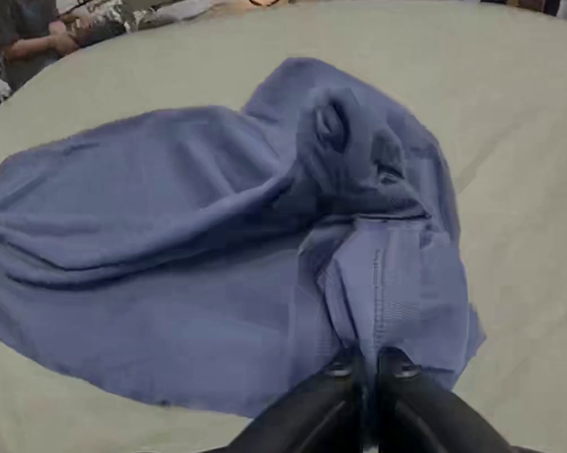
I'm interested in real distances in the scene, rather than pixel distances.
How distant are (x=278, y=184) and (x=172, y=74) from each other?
40.7cm

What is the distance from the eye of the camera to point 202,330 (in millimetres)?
173

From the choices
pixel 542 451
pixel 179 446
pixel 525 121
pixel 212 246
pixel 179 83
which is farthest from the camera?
pixel 179 83

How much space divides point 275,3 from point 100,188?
1475 millimetres

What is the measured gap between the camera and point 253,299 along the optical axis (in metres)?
0.177

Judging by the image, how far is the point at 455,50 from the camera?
36.7 cm

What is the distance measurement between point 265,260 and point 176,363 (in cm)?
8.0

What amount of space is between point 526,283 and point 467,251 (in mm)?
44

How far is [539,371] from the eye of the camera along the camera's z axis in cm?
11.9

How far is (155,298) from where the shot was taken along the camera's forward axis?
0.194 m

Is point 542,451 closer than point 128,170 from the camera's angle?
Yes

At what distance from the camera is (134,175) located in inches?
10.75

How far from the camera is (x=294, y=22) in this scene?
567 millimetres

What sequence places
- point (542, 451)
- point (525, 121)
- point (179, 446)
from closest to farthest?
point (542, 451), point (179, 446), point (525, 121)

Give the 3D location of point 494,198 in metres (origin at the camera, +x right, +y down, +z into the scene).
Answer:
(0.150, -0.020, 0.193)

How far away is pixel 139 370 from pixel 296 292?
10.6cm

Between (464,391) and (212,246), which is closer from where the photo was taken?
(464,391)

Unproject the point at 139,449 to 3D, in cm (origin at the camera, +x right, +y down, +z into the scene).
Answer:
(-9.6, 13.1, 15.3)

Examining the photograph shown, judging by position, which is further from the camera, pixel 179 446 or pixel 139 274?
pixel 139 274

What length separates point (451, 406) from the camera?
6.5cm

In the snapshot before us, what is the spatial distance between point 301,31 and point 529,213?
19.74 inches

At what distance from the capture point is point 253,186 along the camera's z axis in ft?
0.708

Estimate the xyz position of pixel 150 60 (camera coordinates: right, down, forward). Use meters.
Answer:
(-0.292, -0.328, 0.577)
